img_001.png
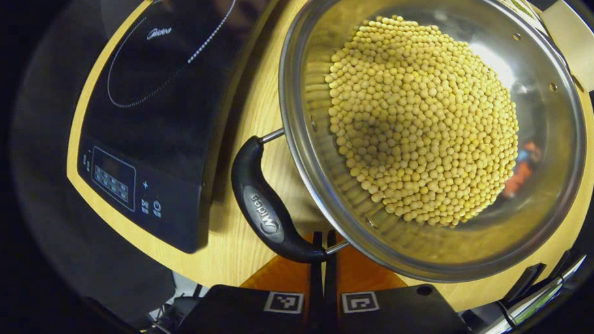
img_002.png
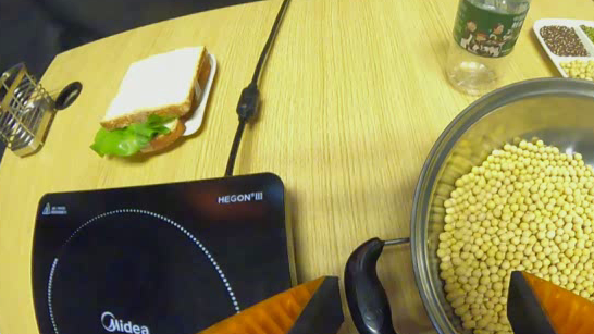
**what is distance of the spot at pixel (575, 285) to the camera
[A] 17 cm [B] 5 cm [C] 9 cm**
A

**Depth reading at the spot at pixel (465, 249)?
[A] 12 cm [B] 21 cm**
B

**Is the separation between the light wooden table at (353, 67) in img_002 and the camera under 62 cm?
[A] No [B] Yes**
B

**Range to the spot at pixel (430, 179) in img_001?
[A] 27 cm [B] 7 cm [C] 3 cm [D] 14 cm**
D

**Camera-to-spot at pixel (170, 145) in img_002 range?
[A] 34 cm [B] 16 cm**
A

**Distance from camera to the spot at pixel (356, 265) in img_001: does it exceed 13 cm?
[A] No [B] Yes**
A

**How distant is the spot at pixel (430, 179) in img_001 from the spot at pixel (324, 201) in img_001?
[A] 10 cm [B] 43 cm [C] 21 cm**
A

